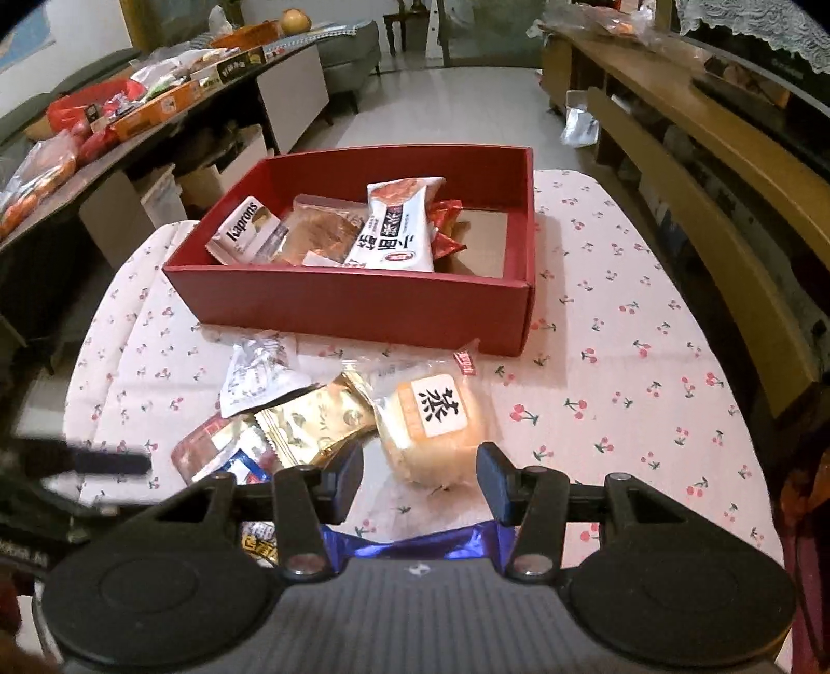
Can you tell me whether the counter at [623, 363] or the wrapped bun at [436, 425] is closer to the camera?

wrapped bun

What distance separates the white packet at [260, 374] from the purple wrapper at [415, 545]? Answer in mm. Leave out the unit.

152

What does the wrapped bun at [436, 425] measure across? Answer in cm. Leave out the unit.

6.0

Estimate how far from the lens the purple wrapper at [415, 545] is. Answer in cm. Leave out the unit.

19.0

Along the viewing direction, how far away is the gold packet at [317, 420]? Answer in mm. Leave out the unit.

232

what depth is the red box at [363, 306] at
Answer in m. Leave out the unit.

0.246

